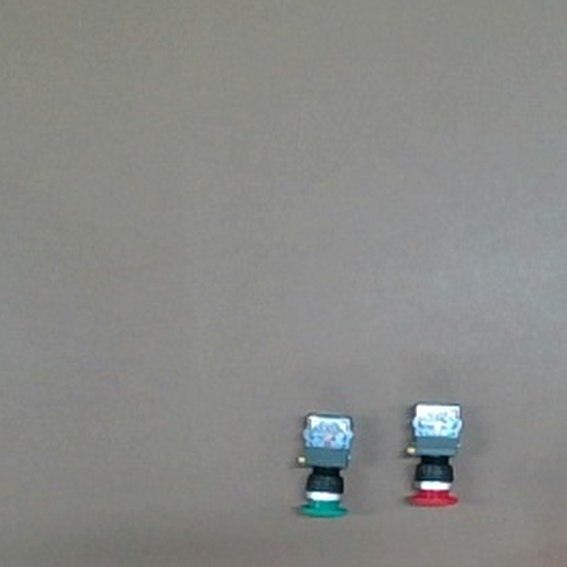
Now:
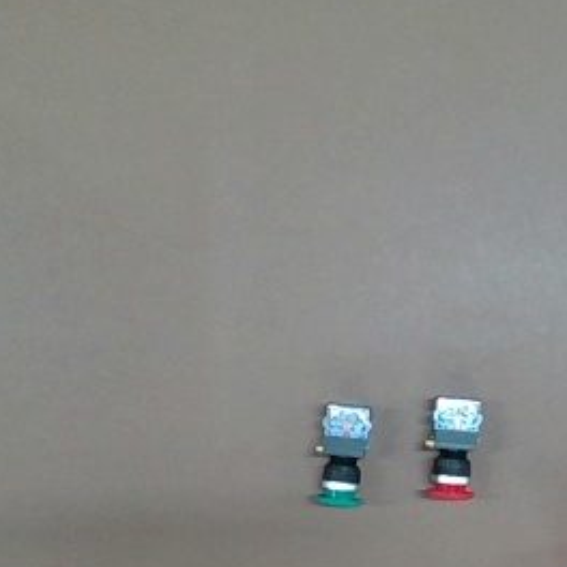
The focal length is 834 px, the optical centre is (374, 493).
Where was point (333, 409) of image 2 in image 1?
[314, 420]
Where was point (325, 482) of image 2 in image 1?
[309, 492]
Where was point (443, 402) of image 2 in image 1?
[423, 409]
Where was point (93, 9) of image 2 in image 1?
[62, 36]
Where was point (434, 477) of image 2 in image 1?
[417, 484]
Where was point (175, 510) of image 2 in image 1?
[162, 526]
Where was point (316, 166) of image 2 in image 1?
[288, 180]
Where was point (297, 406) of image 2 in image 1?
[278, 419]
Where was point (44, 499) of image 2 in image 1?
[32, 520]
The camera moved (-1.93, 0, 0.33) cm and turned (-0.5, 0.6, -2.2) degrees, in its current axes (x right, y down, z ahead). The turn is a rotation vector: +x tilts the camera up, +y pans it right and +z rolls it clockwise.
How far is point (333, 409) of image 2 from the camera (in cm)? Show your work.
In image 1: (314, 420)
Lens distortion: small
Corrected for the turn = (314, 420) rotated by (0.5, -0.6, 2.2) degrees = (308, 410)
Shift in x = 308 − 333 = -25 px
Pixels from centre = 308 − 374 = -66 px
Depth = (focal length × move right − pixels from centre × move ahead) / shift = (834 × (-1.93) − (-66) × 0.33) / (-25) = (-1609.62 − (-21.78)) / (-25) = -1587.84 / (-25) = 63.5 cm
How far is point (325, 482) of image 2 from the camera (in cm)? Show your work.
In image 1: (309, 492)
Lens distortion: small
Corrected for the turn = (309, 492) rotated by (0.5, -0.6, 2.2) degrees = (300, 482)
Shift in x = 300 − 325 = -25 px
Pixels from centre = 300 − 374 = -74 px
Depth = (focal length × move right − pixels from centre × move ahead) / shift = (834 × (-1.93) − (-74) × 0.33) / (-25) = (-1609.62 − (-24.42)) / (-25) = -1585.2 / (-25) = 63.4 cm
